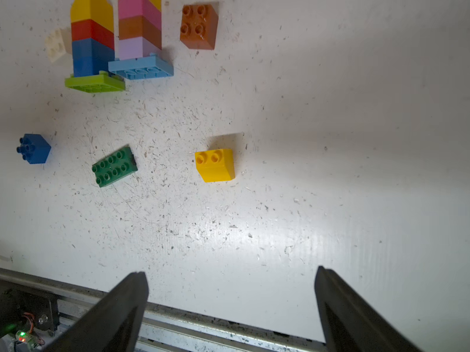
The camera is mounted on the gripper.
- Find the left/right offset of the yellow sloped brick at pixel (x=215, y=165) relative to the tips of the gripper. Reply in plain English.
- The left/right gap between the gripper fingers and the yellow sloped brick at pixel (x=215, y=165) measures 1.3 cm to the left.
- How far ahead, along the approach direction, is the yellow sloped brick at pixel (x=215, y=165) from the gripper fingers? Reply in plain English.
- Depth-wise, along the approach, the yellow sloped brick at pixel (x=215, y=165) lies in front of the fingers by 11.6 cm.
